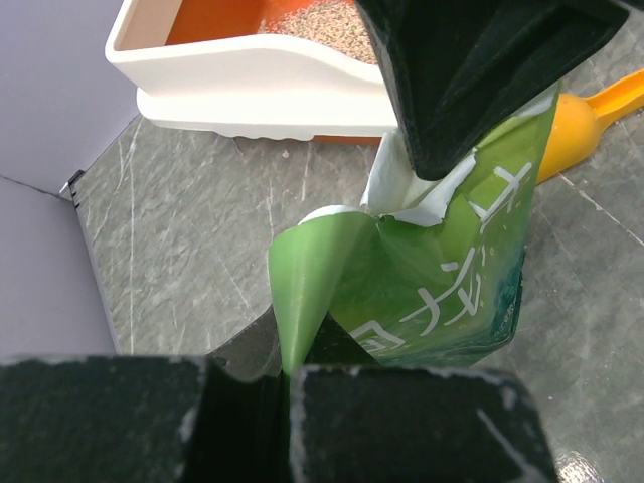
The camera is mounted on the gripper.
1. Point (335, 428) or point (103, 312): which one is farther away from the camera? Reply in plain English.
point (103, 312)
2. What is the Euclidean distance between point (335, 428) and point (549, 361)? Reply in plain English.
roughly 32.5 cm
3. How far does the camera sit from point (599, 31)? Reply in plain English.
10.6 cm or so.
